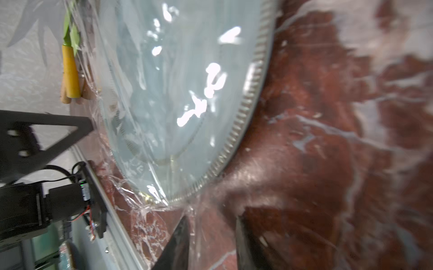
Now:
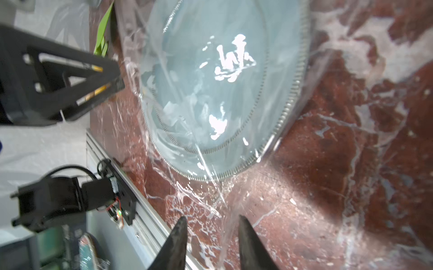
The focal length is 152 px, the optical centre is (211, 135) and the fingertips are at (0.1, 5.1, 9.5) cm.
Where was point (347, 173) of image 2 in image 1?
[341, 212]
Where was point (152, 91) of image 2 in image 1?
[111, 90]
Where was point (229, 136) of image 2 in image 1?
[183, 144]
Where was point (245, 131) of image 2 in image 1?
[199, 139]
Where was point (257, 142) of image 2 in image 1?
[214, 153]
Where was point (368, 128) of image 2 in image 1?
[375, 140]
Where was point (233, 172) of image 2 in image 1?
[191, 192]
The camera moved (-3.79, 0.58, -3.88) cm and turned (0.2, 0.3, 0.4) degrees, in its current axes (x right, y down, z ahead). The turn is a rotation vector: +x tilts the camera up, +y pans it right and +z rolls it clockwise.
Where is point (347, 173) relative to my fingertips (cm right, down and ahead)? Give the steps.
Match in image 1: (341, 212)
Lens distortion: small
Corrected for the turn = (341, 212) rotated by (-0.2, -0.3, -0.4) degrees = (340, 211)
Shift in y = 211 - 173 = 38 px
Pixels from centre = 211 - 135 = 76 px
Depth = (focal length * move down - pixels from centre * move ahead) / shift = (152 * 0.58 - 76 * (-3.88)) / 38 = (88.16 - (-294.88)) / 38 = 383.04 / 38 = 10.1 cm
Right of the camera = (x - centre x) * depth / focal length = (347 - 211) * 10.1 / 152 = 9.0 cm
Down from the camera = (y - centre y) * depth / focal length = (173 - 135) * 10.1 / 152 = 2.5 cm
Offset = (right, down, depth) - fingertips = (9.0, 2.5, 10.1) - (0.1, 5.1, 9.5) = (8.9, -2.6, 0.6) cm
Between the fingers? no
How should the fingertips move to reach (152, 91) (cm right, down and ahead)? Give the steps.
Match in image 1: (111, 90)
Lens distortion: small
Corrected for the turn = (111, 90) rotated by (-0.2, -0.3, -0.4) degrees = (110, 91)
Shift in x = 110 - 152 = -42 px
Pixels from centre = 110 - 211 = -101 px
Depth = (focal length * move right - pixels from centre * move ahead) / shift = (152 * (-3.79) - (-101) * (-3.88)) / (-42) = (-576.08 - 391.88) / (-42) = -967.96 / (-42) = 23.0 cm
Right of the camera ≈ -8.9 cm
Down from the camera ≈ -6.4 cm
Offset = (right, down, depth) - fingertips = (-8.9, -6.4, 23.0) - (0.1, 5.1, 9.5) = (-9.0, -11.5, 13.5) cm
Between the fingers? no
